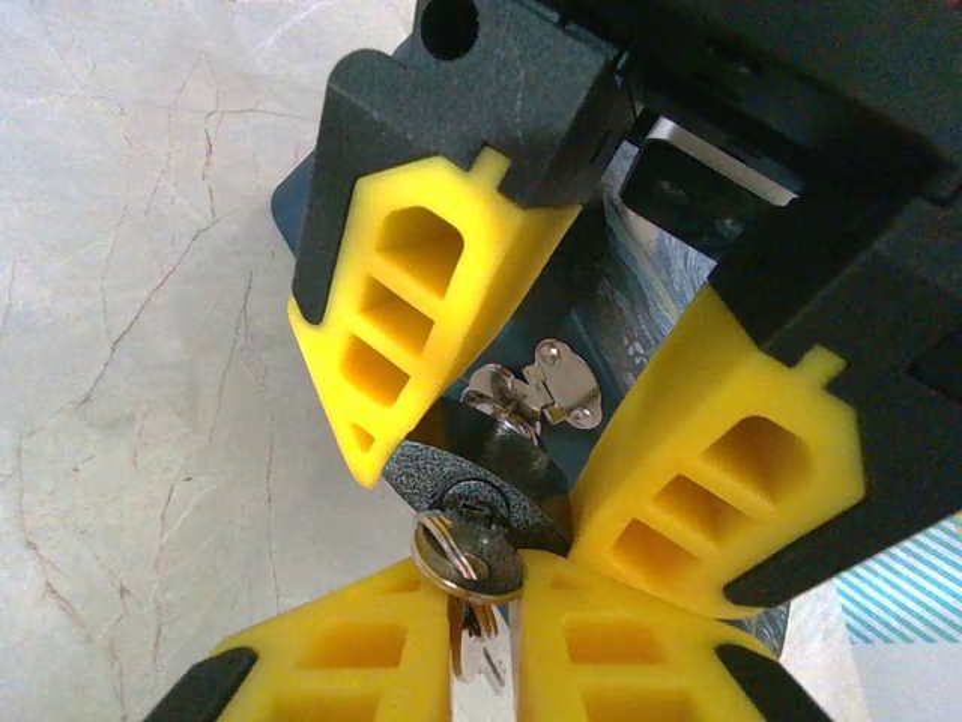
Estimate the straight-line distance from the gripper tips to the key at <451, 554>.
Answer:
The key at <451, 554> is 1.7 cm away.
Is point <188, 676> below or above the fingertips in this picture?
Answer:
Point <188, 676> appears below the fingertips in the picture.
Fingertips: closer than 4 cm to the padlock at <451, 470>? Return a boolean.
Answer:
true
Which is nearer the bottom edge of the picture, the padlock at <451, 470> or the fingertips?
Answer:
The fingertips are nearer the bottom of the picture than the padlock at <451, 470>.
